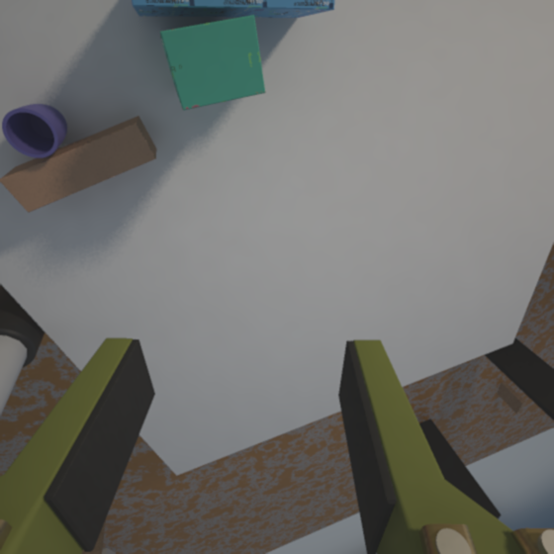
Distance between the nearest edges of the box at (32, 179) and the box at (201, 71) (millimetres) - 52 millimeters
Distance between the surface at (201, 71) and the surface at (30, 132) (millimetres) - 229 millimeters
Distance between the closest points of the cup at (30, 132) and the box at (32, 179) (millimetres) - 4 millimeters
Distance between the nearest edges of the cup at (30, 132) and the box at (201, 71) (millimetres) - 125 millimeters
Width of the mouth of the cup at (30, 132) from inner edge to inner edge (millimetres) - 39 millimeters
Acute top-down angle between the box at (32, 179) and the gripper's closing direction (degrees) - 18 deg
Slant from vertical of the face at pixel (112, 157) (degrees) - 90 deg
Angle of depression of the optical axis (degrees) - 52 deg
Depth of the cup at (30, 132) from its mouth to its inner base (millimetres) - 58 millimeters
